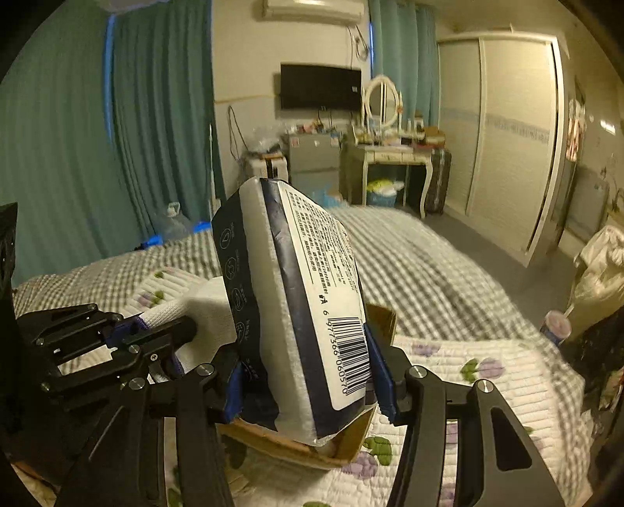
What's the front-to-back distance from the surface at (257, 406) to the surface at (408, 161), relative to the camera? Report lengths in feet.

Just about 5.8 feet.

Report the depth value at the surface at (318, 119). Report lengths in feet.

It's 6.0 feet away.

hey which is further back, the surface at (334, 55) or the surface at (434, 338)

The surface at (334, 55) is the farther one.

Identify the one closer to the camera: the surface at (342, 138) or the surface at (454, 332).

The surface at (454, 332) sits closer.

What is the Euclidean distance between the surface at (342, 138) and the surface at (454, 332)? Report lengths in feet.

It comes to 6.7 feet.

